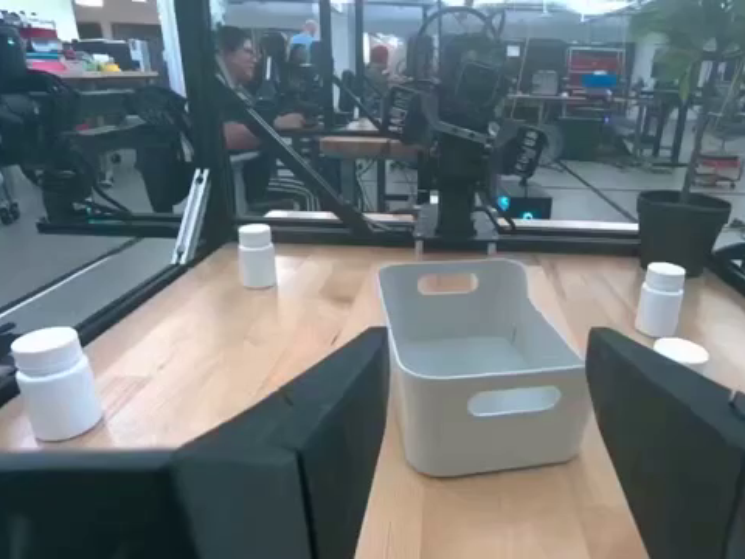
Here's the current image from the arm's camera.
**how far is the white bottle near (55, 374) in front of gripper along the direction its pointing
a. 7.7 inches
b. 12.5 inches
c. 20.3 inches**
a

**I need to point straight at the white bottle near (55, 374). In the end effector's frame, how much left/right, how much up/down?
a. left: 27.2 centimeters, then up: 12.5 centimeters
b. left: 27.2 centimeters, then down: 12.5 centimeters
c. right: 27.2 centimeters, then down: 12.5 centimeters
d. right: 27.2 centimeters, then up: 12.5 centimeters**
b

